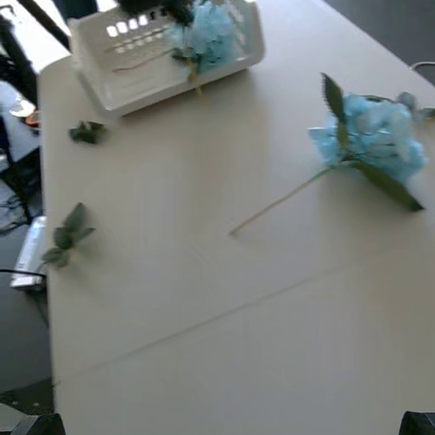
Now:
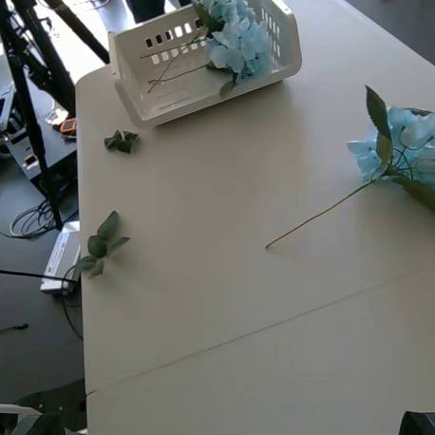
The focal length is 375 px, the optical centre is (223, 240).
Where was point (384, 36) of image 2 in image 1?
[345, 25]
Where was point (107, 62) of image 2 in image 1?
[70, 51]
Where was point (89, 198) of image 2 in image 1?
[54, 189]
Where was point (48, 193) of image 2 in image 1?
[17, 188]
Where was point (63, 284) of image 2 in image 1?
[36, 279]
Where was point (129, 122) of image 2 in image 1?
[93, 112]
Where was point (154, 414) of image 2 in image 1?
[122, 400]
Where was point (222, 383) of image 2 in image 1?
[189, 367]
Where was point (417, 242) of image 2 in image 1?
[374, 224]
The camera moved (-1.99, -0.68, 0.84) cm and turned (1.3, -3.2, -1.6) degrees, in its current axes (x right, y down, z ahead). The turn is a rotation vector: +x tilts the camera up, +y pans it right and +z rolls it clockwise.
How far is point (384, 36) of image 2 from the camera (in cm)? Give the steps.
Match in image 1: (345, 25)
Lens distortion: small
Corrected for the turn = (345, 25) rotated by (-1.3, 3.2, 1.6) degrees = (373, 36)
Shift in x = 373 - 384 = -11 px
Pixels from centre = 373 - 223 = 150 px
Depth = (focal length · move right - pixels from centre · move ahead) / shift = (375 · (-1.99) - 150 · 0.84) / (-11) = (-746.25 - 126) / (-11) = -872.25 / (-11) = 79.3 cm
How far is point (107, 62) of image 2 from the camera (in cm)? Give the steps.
Match in image 1: (70, 51)
Lens distortion: small
Corrected for the turn = (70, 51) rotated by (-1.3, 3.2, 1.6) degrees = (100, 61)
Shift in x = 100 - 107 = -7 px, too small to triangulate
Estimated depth ≈ 127.4 cm
